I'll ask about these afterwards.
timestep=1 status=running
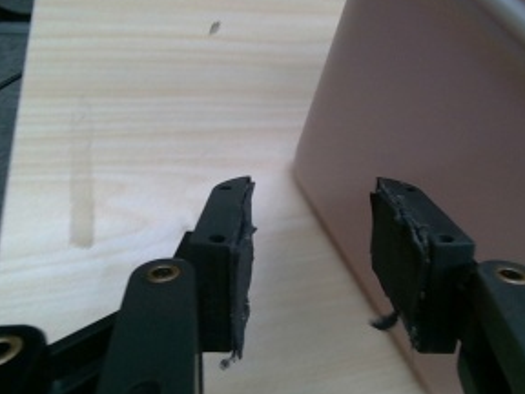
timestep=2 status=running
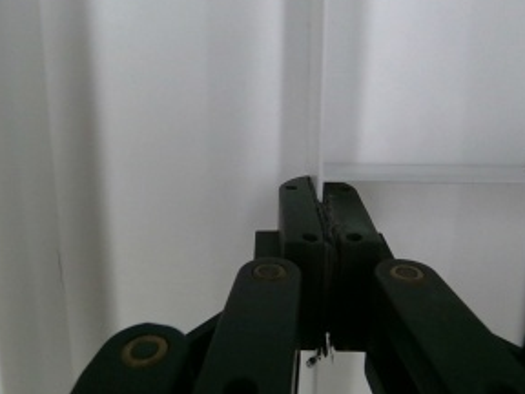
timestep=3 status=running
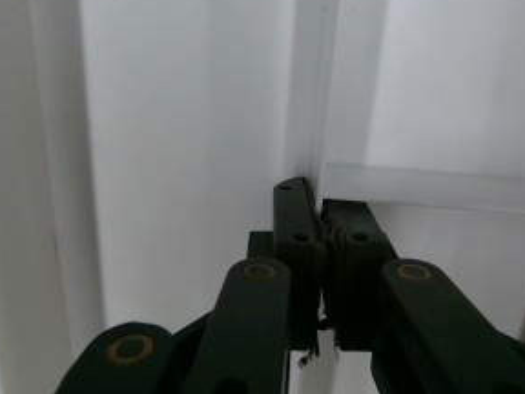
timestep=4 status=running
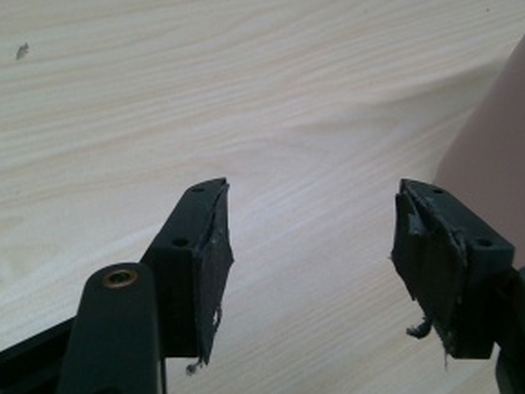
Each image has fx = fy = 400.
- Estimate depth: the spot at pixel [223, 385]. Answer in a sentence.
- Along the camera's viewing axis, the spot at pixel [223, 385] is 6.0 inches out.
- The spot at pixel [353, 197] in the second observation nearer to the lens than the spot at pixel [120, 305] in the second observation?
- yes
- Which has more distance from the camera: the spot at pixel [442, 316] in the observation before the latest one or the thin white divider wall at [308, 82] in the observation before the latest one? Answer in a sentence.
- In terms of distance to the camera, between the thin white divider wall at [308, 82] in the observation before the latest one and the spot at pixel [442, 316] in the observation before the latest one the larger belongs to the thin white divider wall at [308, 82] in the observation before the latest one.
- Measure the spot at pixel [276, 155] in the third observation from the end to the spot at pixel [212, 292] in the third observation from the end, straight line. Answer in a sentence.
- In the real scene, the spot at pixel [276, 155] in the third observation from the end and the spot at pixel [212, 292] in the third observation from the end are separated by 2.8 inches, point to point.
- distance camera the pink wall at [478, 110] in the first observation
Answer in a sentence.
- The estimated depth of the pink wall at [478, 110] in the first observation from the camera is 4.4 inches.
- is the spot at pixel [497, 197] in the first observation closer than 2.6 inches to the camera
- no
